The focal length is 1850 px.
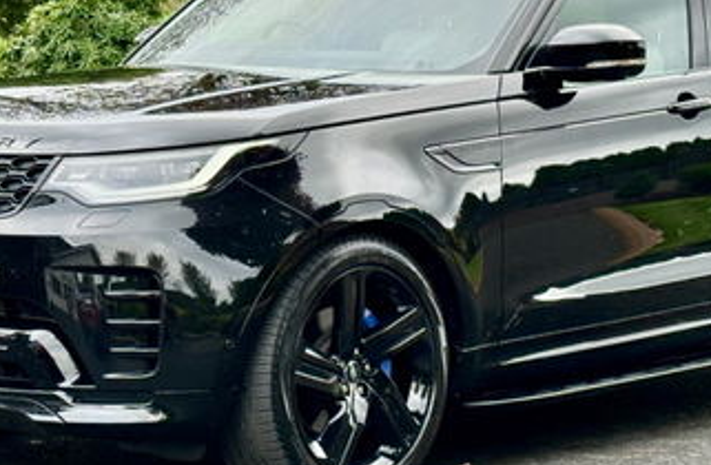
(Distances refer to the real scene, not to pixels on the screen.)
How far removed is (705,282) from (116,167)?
2488 millimetres

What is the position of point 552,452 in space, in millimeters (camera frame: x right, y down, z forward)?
(708, 791, 6656)

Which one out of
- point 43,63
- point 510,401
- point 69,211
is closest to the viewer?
point 69,211

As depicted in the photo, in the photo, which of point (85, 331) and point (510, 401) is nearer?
point (85, 331)

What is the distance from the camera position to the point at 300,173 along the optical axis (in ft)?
17.9

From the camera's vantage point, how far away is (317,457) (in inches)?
220

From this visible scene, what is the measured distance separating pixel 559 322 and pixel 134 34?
8561 millimetres

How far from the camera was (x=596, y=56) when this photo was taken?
615 centimetres

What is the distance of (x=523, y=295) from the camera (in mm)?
6092

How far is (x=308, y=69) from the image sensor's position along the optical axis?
252 inches

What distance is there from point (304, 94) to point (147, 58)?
144 centimetres

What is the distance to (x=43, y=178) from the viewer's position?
208 inches

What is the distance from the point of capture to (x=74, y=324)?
5.24 m

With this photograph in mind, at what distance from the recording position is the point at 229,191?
5.30m

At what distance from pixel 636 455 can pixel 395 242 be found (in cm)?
144

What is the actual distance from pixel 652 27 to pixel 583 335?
4.09ft

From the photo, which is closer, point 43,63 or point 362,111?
point 362,111

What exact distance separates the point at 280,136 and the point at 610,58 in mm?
1350

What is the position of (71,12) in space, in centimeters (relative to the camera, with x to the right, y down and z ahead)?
(-221, -172, 1439)

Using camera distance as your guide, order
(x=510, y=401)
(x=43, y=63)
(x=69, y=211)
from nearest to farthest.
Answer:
(x=69, y=211), (x=510, y=401), (x=43, y=63)

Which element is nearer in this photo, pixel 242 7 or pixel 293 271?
pixel 293 271

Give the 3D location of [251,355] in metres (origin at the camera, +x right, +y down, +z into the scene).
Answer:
(-0.30, 0.36, 5.40)

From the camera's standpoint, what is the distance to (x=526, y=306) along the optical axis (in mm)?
6108
